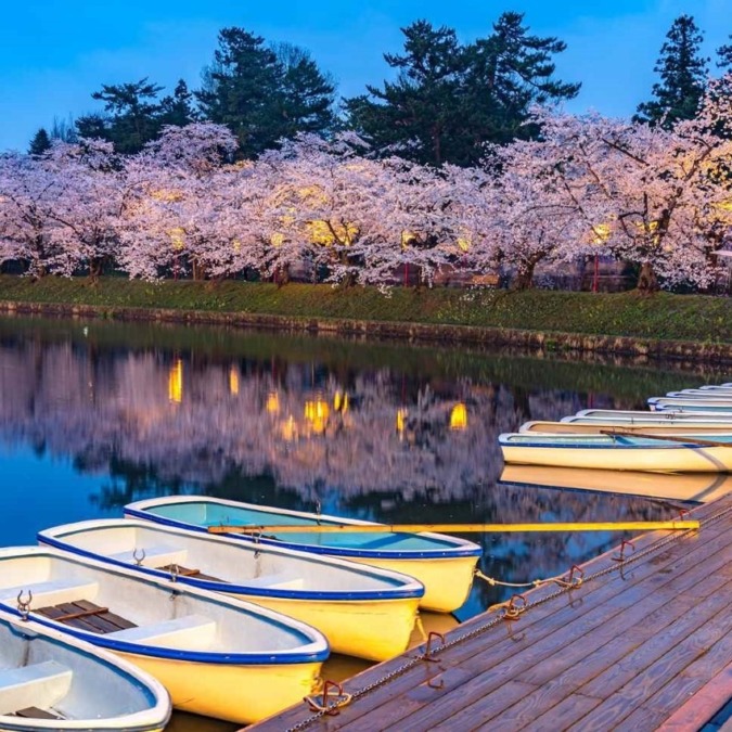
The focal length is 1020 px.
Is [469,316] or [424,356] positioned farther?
[469,316]

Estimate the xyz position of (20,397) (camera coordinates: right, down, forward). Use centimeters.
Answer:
(-808, 73, 2381)

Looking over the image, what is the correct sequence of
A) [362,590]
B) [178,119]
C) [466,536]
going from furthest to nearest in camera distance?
[178,119], [466,536], [362,590]

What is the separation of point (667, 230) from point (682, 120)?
5178 mm

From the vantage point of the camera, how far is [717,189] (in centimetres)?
3434

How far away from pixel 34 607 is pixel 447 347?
29285mm

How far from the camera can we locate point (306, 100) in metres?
64.4

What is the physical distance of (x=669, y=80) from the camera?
4547 cm

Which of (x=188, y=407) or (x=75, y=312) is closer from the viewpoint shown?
(x=188, y=407)

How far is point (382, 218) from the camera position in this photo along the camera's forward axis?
43031 millimetres

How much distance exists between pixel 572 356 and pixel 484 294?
823 centimetres

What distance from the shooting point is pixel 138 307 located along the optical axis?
50656 mm

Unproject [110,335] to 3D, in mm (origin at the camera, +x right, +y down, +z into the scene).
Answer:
(-10120, -1201, 40312)

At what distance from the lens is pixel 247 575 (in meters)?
8.77

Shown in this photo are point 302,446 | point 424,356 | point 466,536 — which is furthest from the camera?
point 424,356

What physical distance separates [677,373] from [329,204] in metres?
20.5

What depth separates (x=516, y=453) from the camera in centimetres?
1633

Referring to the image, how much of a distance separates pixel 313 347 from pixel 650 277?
1238cm

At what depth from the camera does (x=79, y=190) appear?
182ft

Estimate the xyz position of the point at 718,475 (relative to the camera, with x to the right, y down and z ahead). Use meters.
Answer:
(5.39, 1.68, 15.60)

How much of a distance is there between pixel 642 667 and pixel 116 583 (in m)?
4.00

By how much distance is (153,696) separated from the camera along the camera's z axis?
567 cm

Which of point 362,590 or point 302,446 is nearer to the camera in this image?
point 362,590
